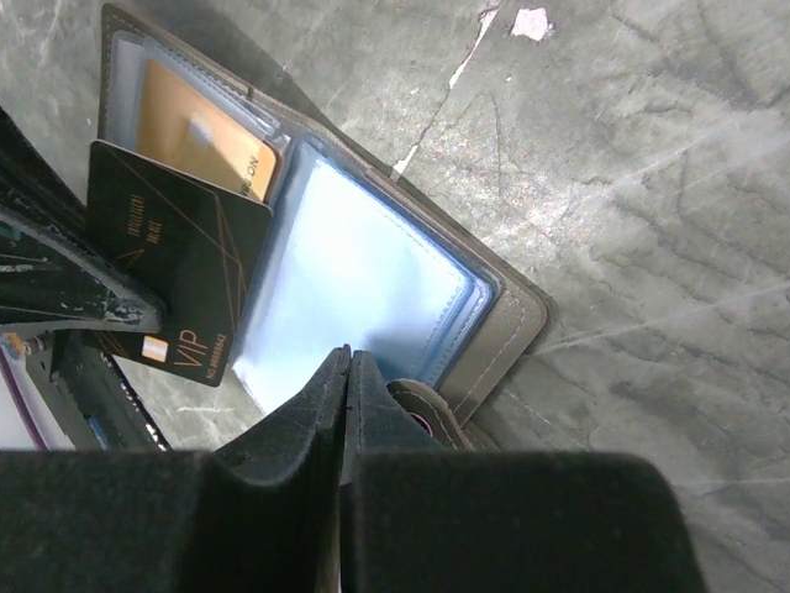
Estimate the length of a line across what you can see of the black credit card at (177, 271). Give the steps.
True span ~ 5.0 cm
Edge pixels: (95, 243), (246, 295)
Apparent span = sqrt((246 - 95)**2 + (295 - 243)**2) = 160 px
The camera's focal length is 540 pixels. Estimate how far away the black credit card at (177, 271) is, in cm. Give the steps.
Depth = focal length * true span / apparent span = 540 * 5.0 / 160 = 16.9 cm
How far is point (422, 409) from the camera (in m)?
0.14
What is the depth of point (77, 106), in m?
0.24
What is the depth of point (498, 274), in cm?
12.6
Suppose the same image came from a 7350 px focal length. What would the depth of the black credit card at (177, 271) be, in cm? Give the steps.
Depth = focal length * true span / apparent span = 7350 * 5.0 / 160 = 229.7 cm
